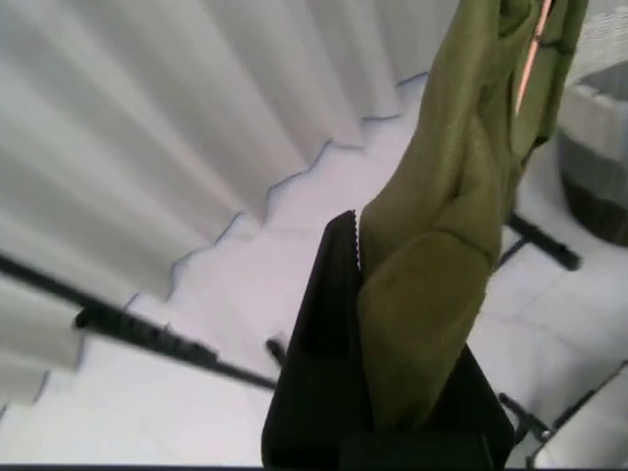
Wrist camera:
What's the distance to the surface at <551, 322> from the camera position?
roughly 997 mm

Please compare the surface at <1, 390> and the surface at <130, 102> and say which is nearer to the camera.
the surface at <130, 102>

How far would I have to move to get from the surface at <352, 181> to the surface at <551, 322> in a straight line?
roughly 707 mm

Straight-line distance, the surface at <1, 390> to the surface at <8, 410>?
roughly 148 mm

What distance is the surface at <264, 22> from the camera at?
roughly 1074 mm

